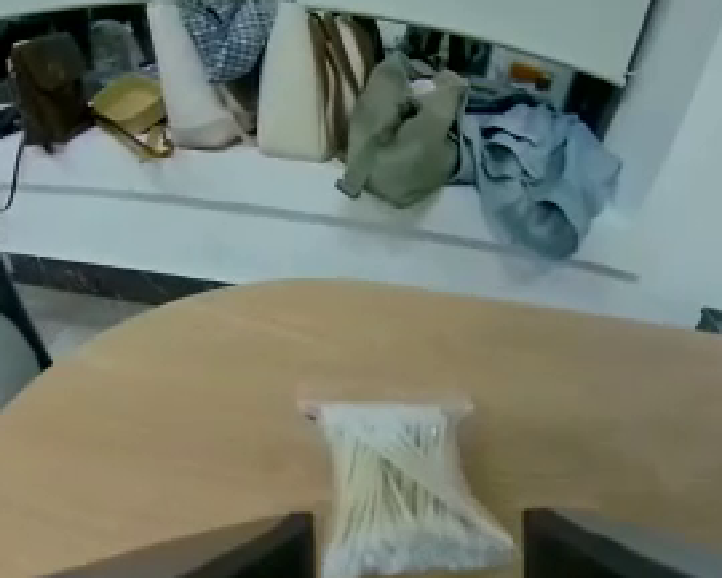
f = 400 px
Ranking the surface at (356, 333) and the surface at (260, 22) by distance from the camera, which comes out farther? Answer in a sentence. Comparing the surface at (356, 333) with the surface at (260, 22), the object at greater depth is the surface at (260, 22).
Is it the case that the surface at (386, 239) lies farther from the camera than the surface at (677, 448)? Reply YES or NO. YES.
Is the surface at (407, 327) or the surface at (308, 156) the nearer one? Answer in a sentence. Checking the surface at (407, 327) against the surface at (308, 156), the one with less depth is the surface at (407, 327).
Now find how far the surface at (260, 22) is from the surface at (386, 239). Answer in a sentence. A string stretched from the surface at (386, 239) to the surface at (260, 22) would measure 17.1 inches.
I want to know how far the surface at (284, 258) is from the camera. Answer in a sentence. Seen from the camera, the surface at (284, 258) lies at a depth of 32.2 inches.
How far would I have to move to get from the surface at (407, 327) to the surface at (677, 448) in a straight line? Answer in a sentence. The distance from the surface at (407, 327) to the surface at (677, 448) is 7.7 inches.
